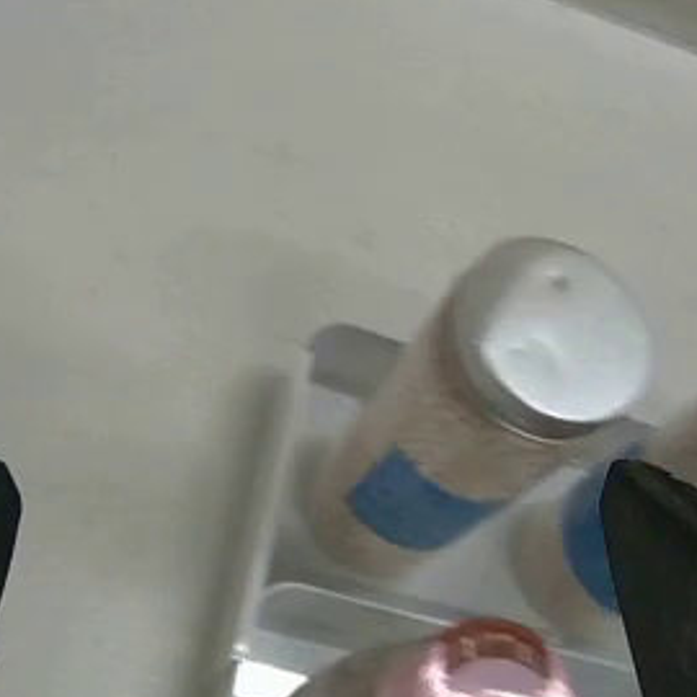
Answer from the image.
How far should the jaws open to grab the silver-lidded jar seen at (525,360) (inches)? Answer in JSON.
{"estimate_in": 2}
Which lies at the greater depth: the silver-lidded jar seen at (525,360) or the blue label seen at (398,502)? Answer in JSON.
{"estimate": "blue label"}
